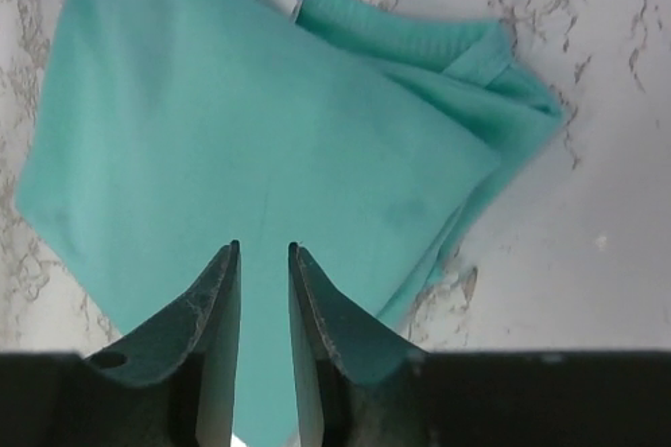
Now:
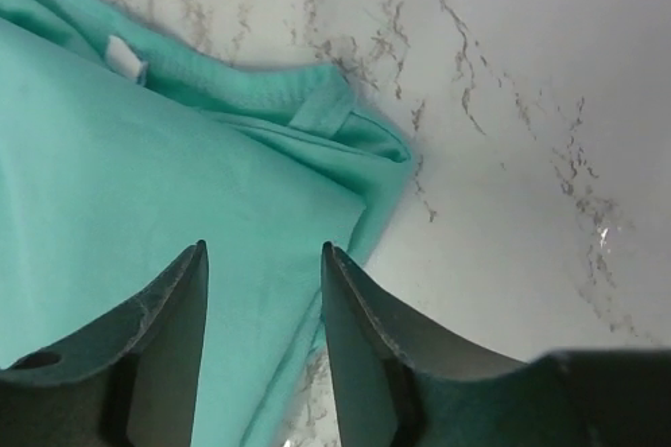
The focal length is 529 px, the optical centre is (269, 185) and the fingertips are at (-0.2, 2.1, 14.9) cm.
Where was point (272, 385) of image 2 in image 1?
[382, 314]
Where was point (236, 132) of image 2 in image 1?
[383, 77]
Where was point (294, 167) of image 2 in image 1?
[437, 116]
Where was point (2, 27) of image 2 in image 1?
out of view
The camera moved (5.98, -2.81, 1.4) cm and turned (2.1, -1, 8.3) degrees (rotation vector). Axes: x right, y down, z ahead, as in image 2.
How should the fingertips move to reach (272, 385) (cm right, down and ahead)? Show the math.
Same point in image 1: (382, 314)
Lens distortion: small
Without the rotation = (382, 314) rotated by (-2.1, 1, -8.3) degrees = (412, 317)
Shift in x = 412 - 272 = 140 px
Pixels from centre = 412 - 269 = 143 px
Depth = (focal length * move right - pixels from centre * move ahead) / shift = (529 * 5.98 - 143 * 1.4) / 140 = (3163.42 - 200.2) / 140 = 2963.22 / 140 = 21.2 cm
Right of the camera = (x - centre x) * depth / focal length = (272 - 269) * 21.2 / 529 = 0.1 cm
Down from the camera = (y - centre y) * depth / focal length = (385 - 185) * 21.2 / 529 = 8.0 cm
Offset = (right, down, depth) - fingertips = (0.1, 8.0, 21.2) - (-0.2, 2.1, 14.9) = (0.3, 5.9, 6.3) cm
Between the fingers? no
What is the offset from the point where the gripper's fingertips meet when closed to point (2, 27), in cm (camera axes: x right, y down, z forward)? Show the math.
Same point in image 1: out of view, so can't triangulate
Estimated depth ~ 22.6 cm
Right of the camera ~ -11.6 cm
Down from the camera ~ -6.8 cm
Offset = (right, down, depth) - fingertips = (-11.6, -6.8, 22.6) - (-0.2, 2.1, 14.9) = (-11.4, -8.9, 7.7) cm
Between the fingers? no
